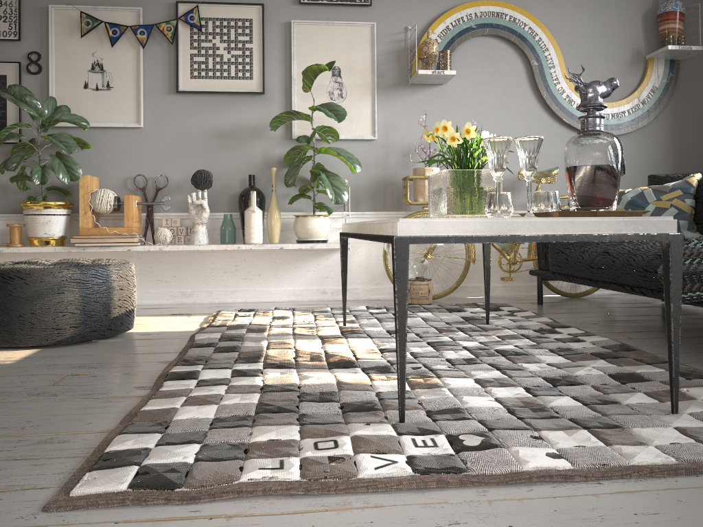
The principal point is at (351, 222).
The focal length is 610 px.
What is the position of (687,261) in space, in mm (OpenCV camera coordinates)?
(1253, 146, 2264)

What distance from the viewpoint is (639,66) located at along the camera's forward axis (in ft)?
14.4

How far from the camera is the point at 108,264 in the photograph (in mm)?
2685

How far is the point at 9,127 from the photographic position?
11.5ft

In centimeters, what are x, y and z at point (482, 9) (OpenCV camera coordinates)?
(91, -148, 423)

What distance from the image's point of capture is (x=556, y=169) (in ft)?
13.2

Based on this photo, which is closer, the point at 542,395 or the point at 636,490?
the point at 636,490

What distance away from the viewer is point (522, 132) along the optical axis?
4296 millimetres

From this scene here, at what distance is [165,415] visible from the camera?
1.51 m

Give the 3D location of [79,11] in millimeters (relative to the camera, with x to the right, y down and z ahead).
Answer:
(-1774, -1374, 3959)

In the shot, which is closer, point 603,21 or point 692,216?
point 692,216

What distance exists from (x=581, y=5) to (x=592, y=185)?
10.7 ft

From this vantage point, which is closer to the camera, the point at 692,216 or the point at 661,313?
the point at 692,216

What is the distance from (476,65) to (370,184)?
44.4 inches

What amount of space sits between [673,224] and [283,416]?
1.08m

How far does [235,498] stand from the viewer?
1.10m

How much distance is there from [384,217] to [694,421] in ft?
9.27

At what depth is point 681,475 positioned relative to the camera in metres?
1.17

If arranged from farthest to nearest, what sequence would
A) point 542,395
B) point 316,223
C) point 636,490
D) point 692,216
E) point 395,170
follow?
point 395,170 > point 316,223 > point 692,216 > point 542,395 > point 636,490

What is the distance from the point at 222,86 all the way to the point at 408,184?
1405mm

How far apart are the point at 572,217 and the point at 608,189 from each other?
0.12 m

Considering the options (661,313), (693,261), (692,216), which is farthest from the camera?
(661,313)

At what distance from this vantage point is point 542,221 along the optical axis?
4.87 feet
